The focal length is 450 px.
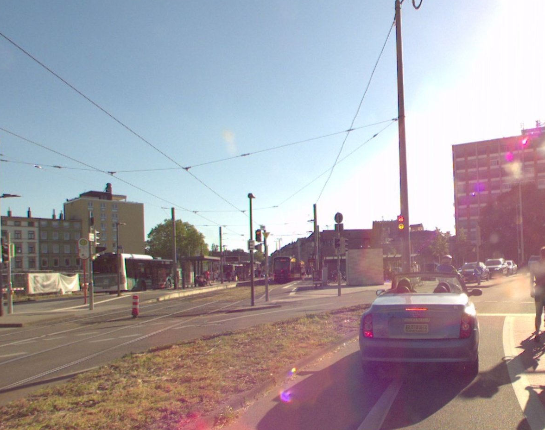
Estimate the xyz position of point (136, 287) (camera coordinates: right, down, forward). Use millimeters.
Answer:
(-10087, 5922, 40223)

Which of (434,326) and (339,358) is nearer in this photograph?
(434,326)

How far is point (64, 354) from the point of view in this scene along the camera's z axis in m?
10.5

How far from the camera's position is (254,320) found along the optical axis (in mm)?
13720

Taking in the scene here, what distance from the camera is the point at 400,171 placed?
1620 centimetres

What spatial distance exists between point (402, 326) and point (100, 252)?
2104 cm

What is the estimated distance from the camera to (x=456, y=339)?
5167 mm

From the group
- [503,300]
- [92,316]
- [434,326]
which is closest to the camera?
[434,326]

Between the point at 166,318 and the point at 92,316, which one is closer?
the point at 166,318

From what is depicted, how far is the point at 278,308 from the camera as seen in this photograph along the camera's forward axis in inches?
749

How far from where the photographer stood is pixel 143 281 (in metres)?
41.9

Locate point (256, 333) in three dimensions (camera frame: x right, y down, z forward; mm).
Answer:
(-248, 2388, 9436)

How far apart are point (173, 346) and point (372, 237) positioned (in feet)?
213

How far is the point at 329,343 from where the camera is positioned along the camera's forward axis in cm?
799

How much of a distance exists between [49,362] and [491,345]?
7975mm

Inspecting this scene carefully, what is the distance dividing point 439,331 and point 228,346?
13.5ft

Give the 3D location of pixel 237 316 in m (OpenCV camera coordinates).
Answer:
(-1.02, 3.43, 15.99)

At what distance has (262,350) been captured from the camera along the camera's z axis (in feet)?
25.1

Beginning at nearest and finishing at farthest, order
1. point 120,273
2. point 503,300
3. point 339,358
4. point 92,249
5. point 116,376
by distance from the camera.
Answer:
point 116,376 → point 339,358 → point 503,300 → point 92,249 → point 120,273

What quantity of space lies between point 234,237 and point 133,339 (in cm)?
798

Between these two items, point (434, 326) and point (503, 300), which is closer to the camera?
point (434, 326)

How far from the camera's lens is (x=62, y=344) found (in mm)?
12330

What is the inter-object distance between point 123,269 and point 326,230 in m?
39.0
